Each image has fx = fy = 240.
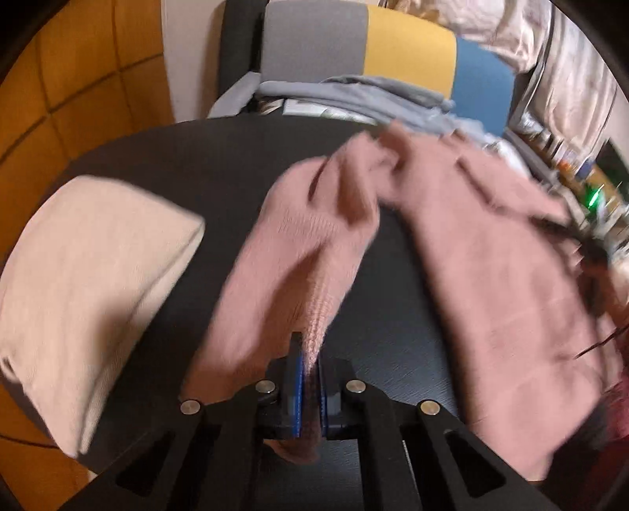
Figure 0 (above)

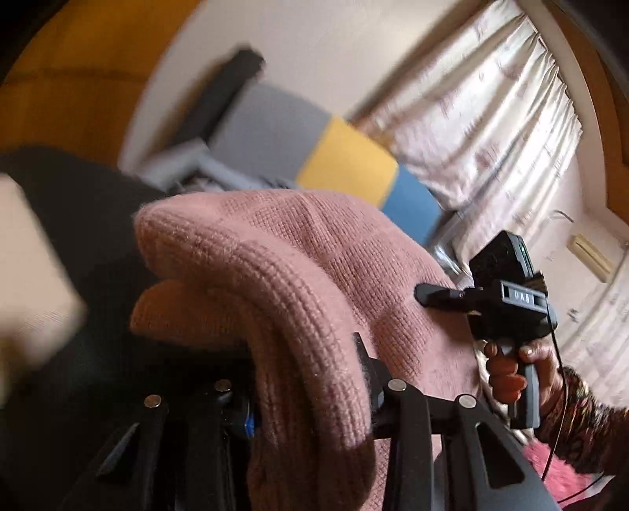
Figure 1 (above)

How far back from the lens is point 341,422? About 7.0 centimetres
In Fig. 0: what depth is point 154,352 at About 15.2 centimetres
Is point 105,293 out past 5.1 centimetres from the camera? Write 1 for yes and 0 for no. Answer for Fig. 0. 1
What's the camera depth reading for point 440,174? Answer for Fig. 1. About 111.7 centimetres
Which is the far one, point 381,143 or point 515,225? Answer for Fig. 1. Point 515,225
